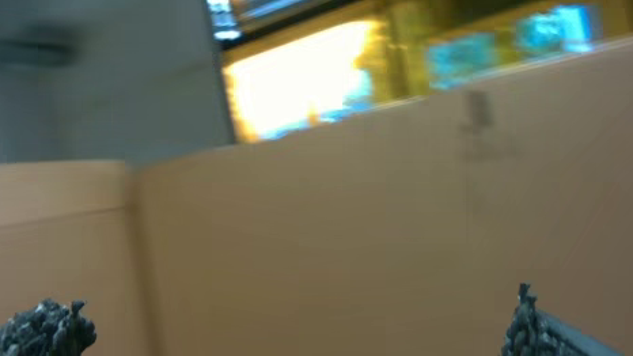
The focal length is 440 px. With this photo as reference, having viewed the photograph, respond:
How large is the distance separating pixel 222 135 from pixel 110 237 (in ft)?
7.092

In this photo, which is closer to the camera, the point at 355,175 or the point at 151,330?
the point at 355,175

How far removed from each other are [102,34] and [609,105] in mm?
3947

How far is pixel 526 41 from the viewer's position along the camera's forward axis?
8.856 feet

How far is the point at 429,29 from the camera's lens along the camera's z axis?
2899mm

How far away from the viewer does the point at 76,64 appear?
386.9cm

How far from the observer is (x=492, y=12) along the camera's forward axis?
274.9 centimetres

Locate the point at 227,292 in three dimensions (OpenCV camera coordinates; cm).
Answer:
(-22.5, 28.9, 111.1)

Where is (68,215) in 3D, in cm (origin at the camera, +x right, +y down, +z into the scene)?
(-66.3, 10.0, 114.6)

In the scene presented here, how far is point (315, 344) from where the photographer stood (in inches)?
39.74

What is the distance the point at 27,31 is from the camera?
12.324ft

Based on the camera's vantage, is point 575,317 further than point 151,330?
No

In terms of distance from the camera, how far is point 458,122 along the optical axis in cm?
83.2

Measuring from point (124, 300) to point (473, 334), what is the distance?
923 millimetres

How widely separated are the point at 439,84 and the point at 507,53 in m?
0.437

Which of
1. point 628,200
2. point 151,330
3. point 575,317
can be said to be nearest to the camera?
point 628,200

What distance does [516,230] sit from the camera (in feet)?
2.642

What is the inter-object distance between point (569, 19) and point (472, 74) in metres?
0.601

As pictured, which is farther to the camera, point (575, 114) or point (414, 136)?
point (414, 136)

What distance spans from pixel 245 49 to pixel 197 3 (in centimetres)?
49.6

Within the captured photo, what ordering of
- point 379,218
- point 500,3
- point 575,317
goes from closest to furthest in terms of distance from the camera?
point 575,317, point 379,218, point 500,3

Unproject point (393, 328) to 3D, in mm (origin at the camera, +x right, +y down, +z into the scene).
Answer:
(157, 309, 925)

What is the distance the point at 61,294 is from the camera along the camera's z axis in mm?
1085
